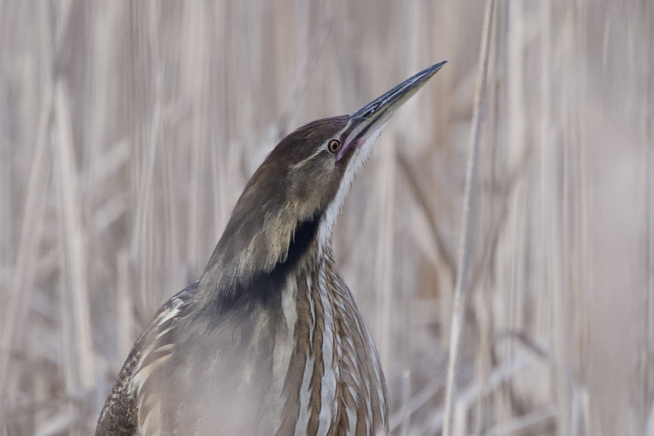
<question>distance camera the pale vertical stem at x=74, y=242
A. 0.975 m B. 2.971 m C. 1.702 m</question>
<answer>A</answer>
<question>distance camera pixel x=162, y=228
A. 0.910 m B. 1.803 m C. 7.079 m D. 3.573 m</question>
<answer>A</answer>
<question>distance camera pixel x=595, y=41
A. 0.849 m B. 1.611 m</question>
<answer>A</answer>
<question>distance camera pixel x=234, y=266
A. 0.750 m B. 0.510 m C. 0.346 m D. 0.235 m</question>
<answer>A</answer>
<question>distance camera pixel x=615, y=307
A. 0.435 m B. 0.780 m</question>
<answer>B</answer>
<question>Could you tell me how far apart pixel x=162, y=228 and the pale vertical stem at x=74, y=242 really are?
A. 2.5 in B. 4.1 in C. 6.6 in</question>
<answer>B</answer>
